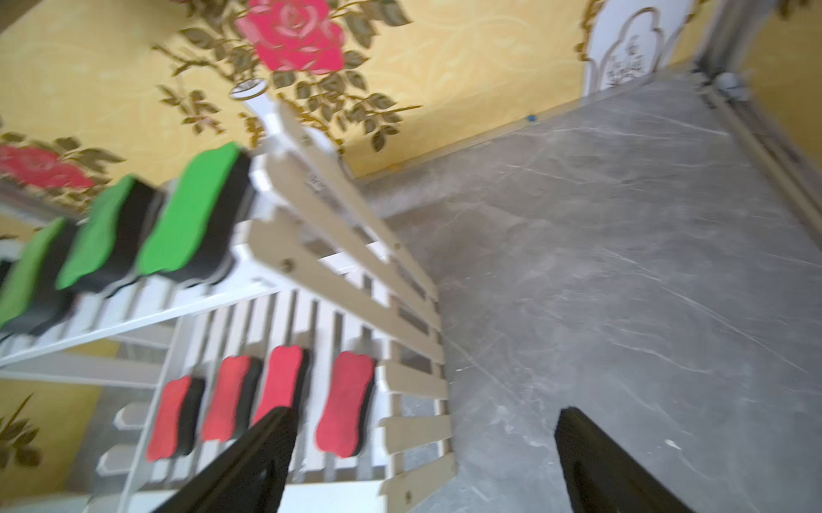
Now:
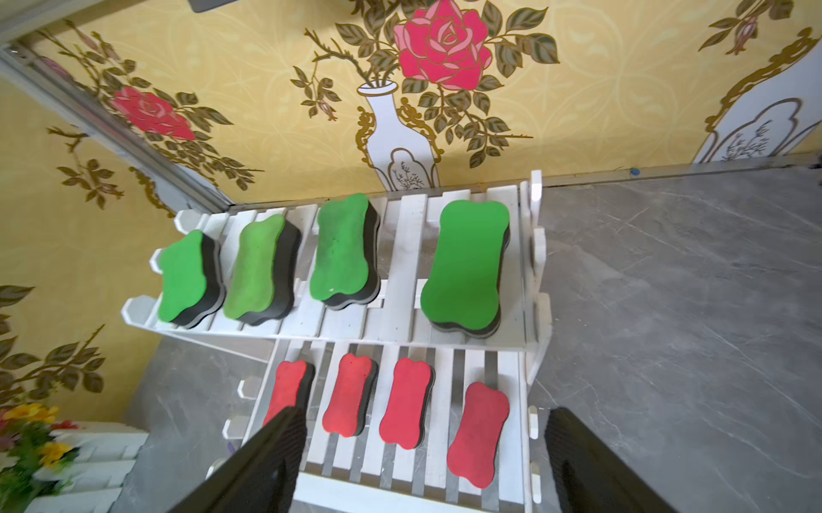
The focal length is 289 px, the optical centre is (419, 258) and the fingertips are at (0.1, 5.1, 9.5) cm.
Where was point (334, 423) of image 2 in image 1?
[213, 430]
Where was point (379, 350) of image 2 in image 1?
[265, 346]
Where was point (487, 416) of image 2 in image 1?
[352, 382]
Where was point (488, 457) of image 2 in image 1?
[352, 423]
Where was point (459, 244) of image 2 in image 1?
[191, 194]
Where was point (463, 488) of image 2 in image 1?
[340, 464]
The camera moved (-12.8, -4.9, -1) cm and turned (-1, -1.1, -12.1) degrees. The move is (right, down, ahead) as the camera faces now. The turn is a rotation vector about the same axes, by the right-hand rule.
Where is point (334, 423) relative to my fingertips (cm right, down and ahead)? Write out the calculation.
In image 1: (213, 430)
Lens distortion: small
Corrected for the turn = (213, 430) rotated by (1, 1.1, 12.1) degrees = (193, 376)
Disparity in x = 193 − 334 = -141 px
Pixels from centre = 193 − 419 = -226 px
Depth = (focal length × move right − pixels from centre × move ahead) / disparity = (289 × (-12.8) − (-226) × (-1)) / (-141) = (-3699.2 − 226) / (-141) = -3925.2 / (-141) = 27.8 cm
Right of the camera ≈ -8.2 cm
Down from the camera ≈ 14.8 cm
Offset = (right, down, depth) − fingertips = (-8.2, 14.8, 27.8) − (0.1, 5.1, 9.5) = (-8.3, 9.7, 18.3) cm
Between the fingers? no
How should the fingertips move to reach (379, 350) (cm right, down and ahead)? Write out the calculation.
In image 1: (265, 346)
Lens distortion: small
Corrected for the turn = (265, 346) rotated by (1, 1.1, 12.1) degrees = (258, 307)
Disparity in x = 258 − 379 = -121 px
Pixels from centre = 258 − 419 = -161 px
Depth = (focal length × move right − pixels from centre × move ahead) / disparity = (289 × (-12.8) − (-161) × (-1)) / (-121) = (-3699.2 − 161) / (-121) = -3860.2 / (-121) = 31.9 cm
Right of the camera ≈ -4.4 cm
Down from the camera ≈ 9.5 cm
Offset = (right, down, depth) − fingertips = (-4.4, 9.5, 31.9) − (0.1, 5.1, 9.5) = (-4.5, 4.4, 22.4) cm
Between the fingers? no
